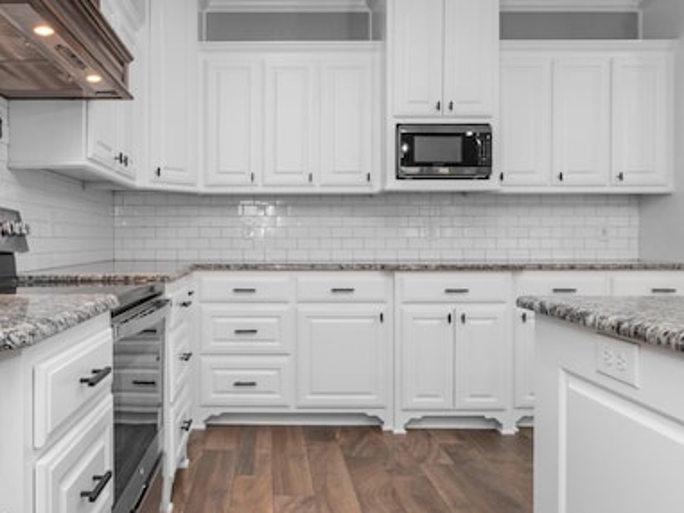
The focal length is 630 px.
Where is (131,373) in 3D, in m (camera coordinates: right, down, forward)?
(-0.63, 0.35, 1.83)

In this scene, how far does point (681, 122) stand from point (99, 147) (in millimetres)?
3370

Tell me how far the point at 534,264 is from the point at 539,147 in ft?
2.65

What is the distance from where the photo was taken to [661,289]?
3.80 meters

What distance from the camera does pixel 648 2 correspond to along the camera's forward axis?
4361mm

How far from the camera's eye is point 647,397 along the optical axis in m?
1.21

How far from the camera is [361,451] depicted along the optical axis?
3.21 m

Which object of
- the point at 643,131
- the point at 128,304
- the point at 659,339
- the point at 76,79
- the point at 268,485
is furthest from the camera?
the point at 643,131

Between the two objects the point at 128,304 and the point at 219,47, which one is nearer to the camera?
the point at 128,304

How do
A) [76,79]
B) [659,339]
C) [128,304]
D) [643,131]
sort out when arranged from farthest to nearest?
[643,131], [76,79], [128,304], [659,339]

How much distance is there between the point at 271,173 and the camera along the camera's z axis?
3.84 m

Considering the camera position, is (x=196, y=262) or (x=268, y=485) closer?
(x=268, y=485)

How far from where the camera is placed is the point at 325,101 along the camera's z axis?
3.86m

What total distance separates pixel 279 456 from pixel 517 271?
1.69 meters

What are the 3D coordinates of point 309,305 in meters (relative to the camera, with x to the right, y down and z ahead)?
(-0.19, 0.28, 3.58)

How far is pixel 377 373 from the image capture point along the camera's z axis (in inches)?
143

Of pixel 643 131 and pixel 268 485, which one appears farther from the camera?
pixel 643 131

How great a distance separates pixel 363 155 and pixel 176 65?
1.23m

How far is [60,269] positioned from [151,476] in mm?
1156

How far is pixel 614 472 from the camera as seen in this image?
130 centimetres

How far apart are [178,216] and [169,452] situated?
6.55ft

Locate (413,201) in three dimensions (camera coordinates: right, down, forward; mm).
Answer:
(454, -359, 4232)

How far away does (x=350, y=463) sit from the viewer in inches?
118
